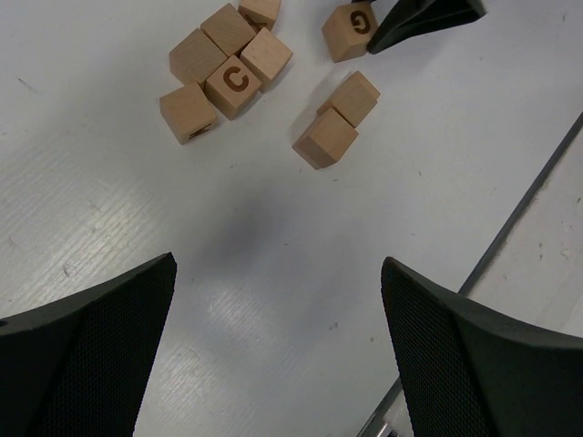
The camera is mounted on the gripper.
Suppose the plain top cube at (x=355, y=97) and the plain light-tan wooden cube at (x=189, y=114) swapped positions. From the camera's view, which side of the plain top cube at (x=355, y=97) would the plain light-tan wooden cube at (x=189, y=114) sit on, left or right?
right
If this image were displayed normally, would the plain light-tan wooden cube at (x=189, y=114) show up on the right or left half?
left
